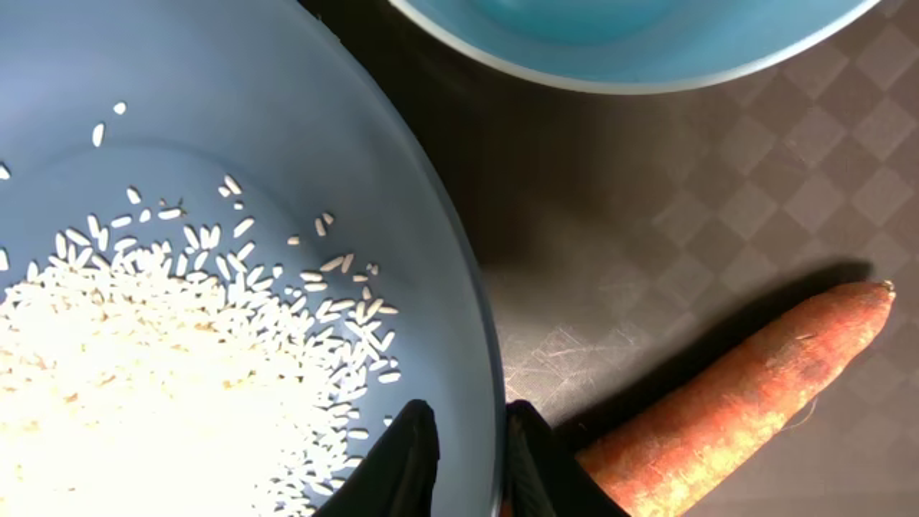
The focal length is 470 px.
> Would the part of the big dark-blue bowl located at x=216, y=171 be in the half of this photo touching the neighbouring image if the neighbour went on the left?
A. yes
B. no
A.
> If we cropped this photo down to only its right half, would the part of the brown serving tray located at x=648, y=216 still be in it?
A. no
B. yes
B.
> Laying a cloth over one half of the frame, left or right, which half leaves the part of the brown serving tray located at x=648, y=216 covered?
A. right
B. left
A.
